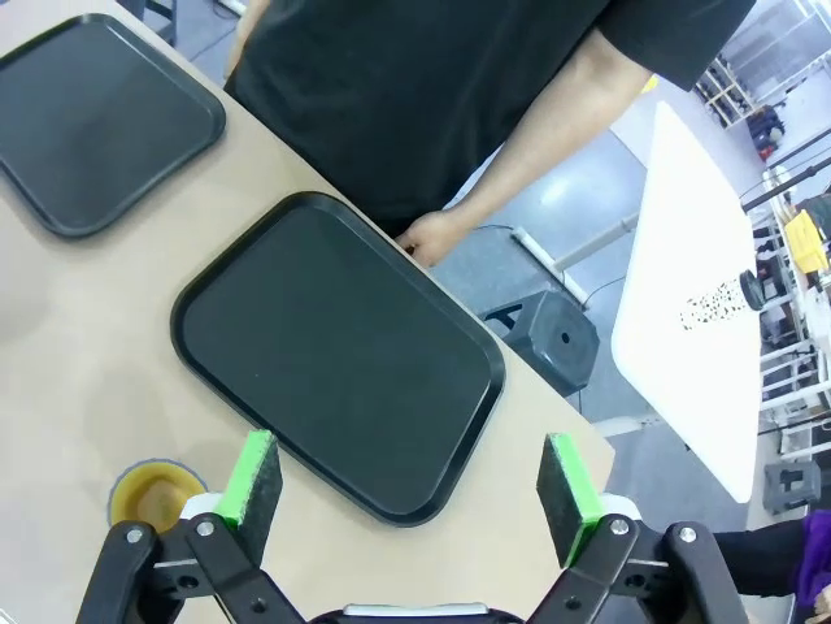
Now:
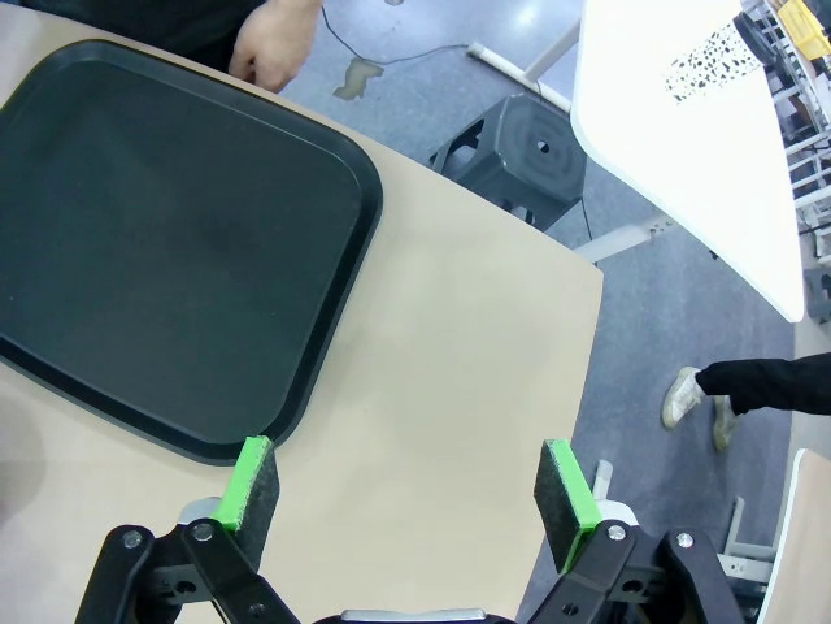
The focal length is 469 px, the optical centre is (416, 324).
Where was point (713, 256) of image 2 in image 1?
[686, 449]
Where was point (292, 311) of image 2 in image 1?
[445, 440]
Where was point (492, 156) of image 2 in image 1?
[526, 339]
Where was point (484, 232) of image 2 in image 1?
[553, 413]
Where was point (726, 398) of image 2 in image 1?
hidden
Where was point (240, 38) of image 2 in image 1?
[414, 227]
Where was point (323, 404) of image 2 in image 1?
[451, 503]
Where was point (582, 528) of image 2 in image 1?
on the gripper
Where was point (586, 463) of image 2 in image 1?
hidden
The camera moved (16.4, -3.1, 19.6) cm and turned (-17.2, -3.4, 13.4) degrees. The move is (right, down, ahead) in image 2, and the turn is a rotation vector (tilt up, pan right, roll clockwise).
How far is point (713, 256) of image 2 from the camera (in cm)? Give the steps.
In image 1: (686, 449)
Lens distortion: too large to triangulate
Depth by eye ≈ 191.6 cm
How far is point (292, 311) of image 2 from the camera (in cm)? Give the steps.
In image 1: (445, 440)
Lens distortion: small
With the camera's turn undone = (445, 440) rotated by (17.2, 3.4, -13.4) degrees = (481, 286)
Shift in x = 481 - 292 = 189 px
Pixels from centre = 481 - 416 = 65 px
Depth = (focal length · move right - pixels from centre · move ahead) / shift = (469 · 16.4 - 65 · 19.6) / 189 = (7691.6 - 1274) / 189 = 6417.6 / 189 = 34.0 cm
